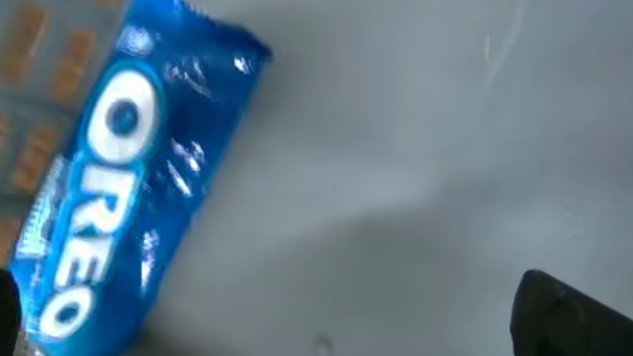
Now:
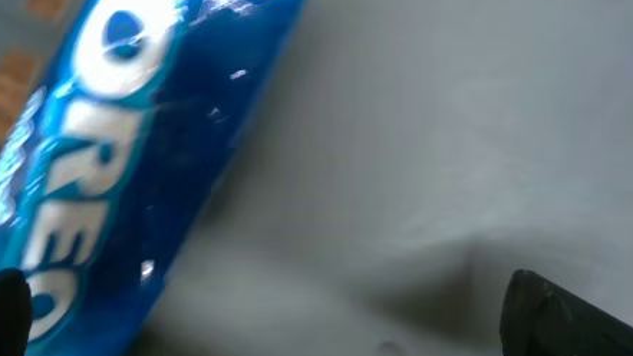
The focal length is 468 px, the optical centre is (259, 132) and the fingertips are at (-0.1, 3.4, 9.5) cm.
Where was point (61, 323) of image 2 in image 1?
[84, 326]
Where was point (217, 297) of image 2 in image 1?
[196, 305]
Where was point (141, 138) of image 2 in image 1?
[136, 191]
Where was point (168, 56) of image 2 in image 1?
[157, 132]
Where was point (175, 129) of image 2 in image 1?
[162, 183]
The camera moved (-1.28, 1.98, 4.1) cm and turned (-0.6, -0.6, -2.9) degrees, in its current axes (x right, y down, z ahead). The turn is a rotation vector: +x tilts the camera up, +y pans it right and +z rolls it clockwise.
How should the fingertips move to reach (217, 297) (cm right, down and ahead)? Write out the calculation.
Match in image 1: (196, 305)
Lens distortion: small
With the camera's turn undone = (196, 305) rotated by (0.6, 0.6, 2.9) degrees = (193, 296)
Shift in x = 193 - 217 = -24 px
Pixels from centre = 193 - 259 = -66 px
Depth = (focal length · move right - pixels from centre · move ahead) / shift = (468 · (-1.28) - (-66) · 4.1) / (-24) = (-599.04 - (-270.6)) / (-24) = -328.44 / (-24) = 13.7 cm
Right of the camera = (x - centre x) · depth / focal length = (217 - 259) · 13.7 / 468 = -1.2 cm
Down from the camera = (y - centre y) · depth / focal length = (297 - 132) · 13.7 / 468 = 4.8 cm
Offset = (right, down, depth) - fingertips = (-1.2, 4.8, 13.7) - (-0.1, 3.4, 9.5) = (-1.1, 1.4, 4.2) cm
Between the fingers? no
